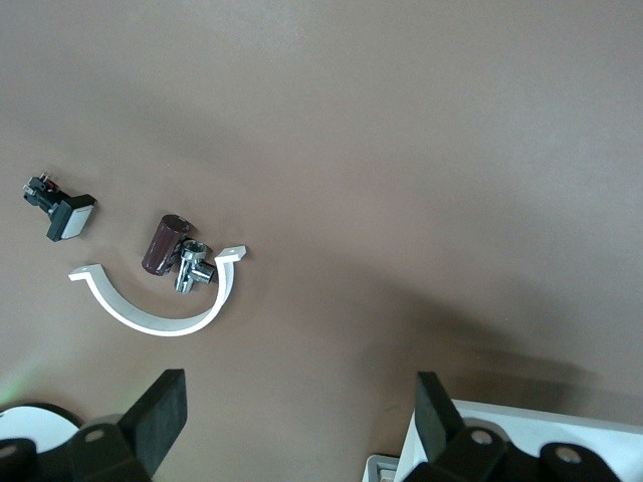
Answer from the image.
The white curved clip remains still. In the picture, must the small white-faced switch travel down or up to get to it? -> down
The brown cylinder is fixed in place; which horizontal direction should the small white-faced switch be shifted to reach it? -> right
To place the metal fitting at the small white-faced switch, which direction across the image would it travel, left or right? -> left
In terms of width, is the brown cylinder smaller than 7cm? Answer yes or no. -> yes
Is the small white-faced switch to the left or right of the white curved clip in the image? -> left
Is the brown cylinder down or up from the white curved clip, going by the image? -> up
